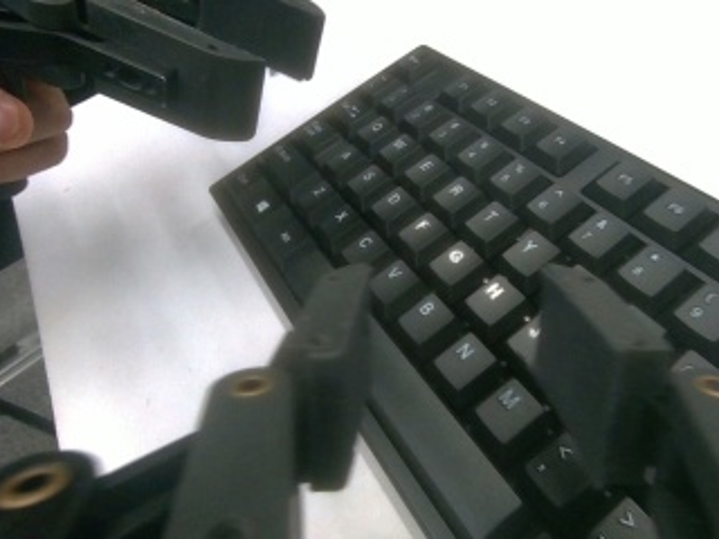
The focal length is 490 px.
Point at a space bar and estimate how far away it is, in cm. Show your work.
Pixel: (468, 488)
Edges: (407, 459), (454, 421)
Span in the image = √((454 - 407)² + (459 - 421)²) = 60 px
Physical span ≈ 1.6 cm
Depth = focal length × physical span / span in the image = 490 × 1.6 / 60 = 13.1 cm
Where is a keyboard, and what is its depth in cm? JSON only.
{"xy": [439, 183], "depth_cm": 18.3}
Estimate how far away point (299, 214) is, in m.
0.196
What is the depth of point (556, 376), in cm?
9.1
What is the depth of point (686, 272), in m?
0.135
